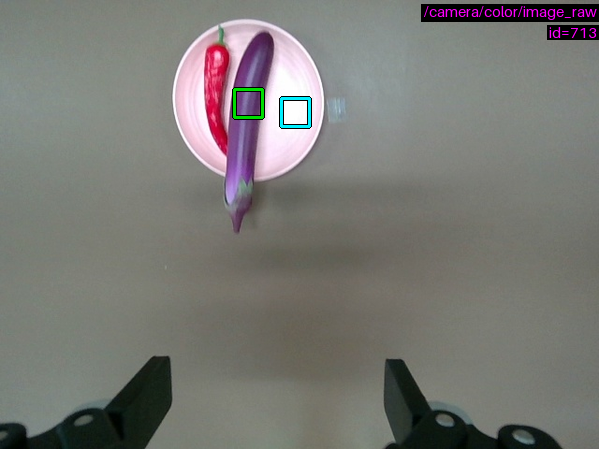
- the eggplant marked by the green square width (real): 36 millimetres
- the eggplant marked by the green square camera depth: 447 millimetres
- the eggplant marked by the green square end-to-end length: 233 millimetres
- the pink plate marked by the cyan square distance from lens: 485 millimetres
